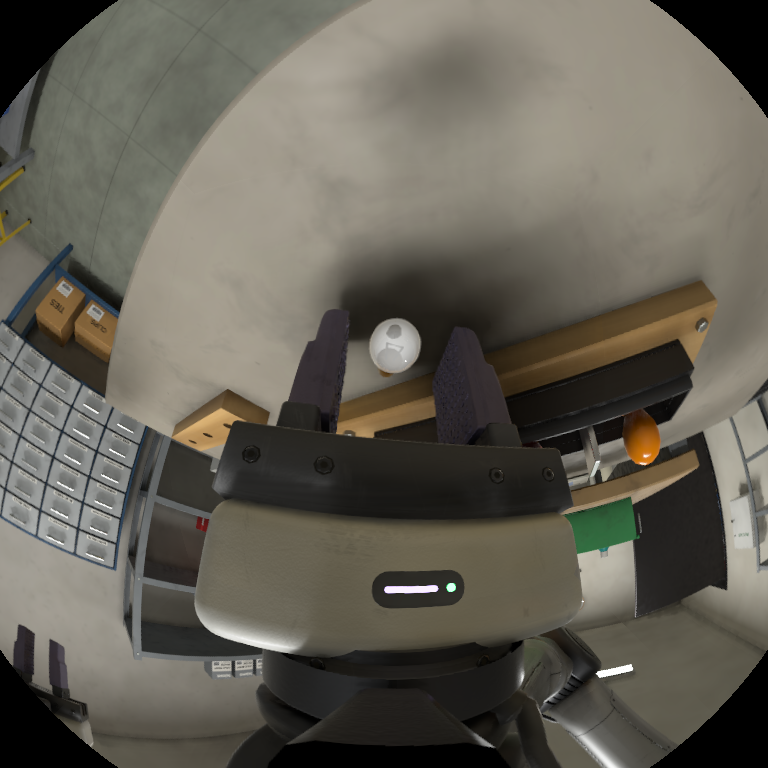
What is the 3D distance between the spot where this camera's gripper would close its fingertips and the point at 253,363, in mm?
101

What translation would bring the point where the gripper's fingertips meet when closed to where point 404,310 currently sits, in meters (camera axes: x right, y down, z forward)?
(0.004, -0.019, 0.002)

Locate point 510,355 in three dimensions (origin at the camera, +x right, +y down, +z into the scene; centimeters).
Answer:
(6.9, -1.6, 14.3)

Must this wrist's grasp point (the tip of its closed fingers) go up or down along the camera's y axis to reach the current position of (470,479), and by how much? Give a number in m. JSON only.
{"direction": "down", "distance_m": 0.040}

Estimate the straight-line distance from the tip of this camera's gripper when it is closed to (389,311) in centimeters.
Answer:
2.0

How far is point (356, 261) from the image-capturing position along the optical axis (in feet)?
0.360

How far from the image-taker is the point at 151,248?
0.094m

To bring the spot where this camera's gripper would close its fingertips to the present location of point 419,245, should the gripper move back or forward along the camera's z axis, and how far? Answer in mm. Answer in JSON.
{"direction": "back", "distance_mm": 28}

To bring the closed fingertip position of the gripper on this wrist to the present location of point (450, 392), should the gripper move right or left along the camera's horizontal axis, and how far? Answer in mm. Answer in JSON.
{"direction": "right", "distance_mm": 22}

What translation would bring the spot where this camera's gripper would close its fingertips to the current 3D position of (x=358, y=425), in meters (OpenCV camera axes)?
(-0.023, 0.045, 0.067)

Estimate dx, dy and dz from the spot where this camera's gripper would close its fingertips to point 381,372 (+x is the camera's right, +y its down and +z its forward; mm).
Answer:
(-7, 9, 29)

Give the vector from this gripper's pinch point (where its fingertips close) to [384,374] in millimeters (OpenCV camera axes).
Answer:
(-5, 11, 30)

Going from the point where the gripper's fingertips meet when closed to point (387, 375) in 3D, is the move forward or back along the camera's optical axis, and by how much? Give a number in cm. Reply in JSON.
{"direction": "forward", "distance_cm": 3.1}

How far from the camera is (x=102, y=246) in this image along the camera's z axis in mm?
741

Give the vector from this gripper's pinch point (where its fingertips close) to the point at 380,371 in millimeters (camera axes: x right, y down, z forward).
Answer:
(-7, 9, 29)

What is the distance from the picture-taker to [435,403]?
0.133 meters

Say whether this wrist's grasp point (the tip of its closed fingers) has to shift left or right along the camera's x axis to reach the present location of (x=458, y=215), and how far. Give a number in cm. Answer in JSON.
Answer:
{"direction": "right", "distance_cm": 2.2}
